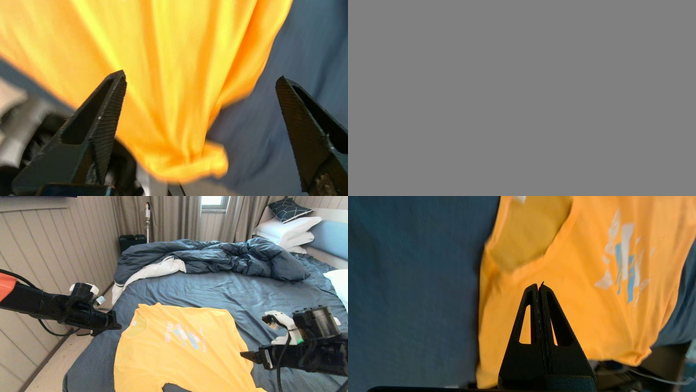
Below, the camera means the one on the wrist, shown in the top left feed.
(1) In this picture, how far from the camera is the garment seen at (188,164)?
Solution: around 23.9 cm
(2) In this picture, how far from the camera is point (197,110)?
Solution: around 22.3 cm
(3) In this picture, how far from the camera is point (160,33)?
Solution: around 22.5 cm
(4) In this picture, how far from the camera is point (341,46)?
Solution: around 21.2 cm
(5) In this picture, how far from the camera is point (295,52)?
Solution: around 22.3 cm
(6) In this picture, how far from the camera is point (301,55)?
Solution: around 22.1 cm
